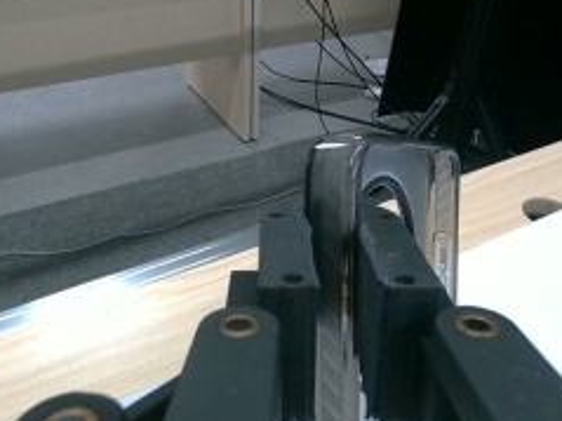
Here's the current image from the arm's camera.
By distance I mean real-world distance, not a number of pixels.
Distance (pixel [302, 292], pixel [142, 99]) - 2.12 m
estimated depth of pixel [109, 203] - 1.53 m
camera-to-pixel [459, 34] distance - 1.39 m
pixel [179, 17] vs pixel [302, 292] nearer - Pixel [302, 292]
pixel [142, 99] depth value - 2.07 m
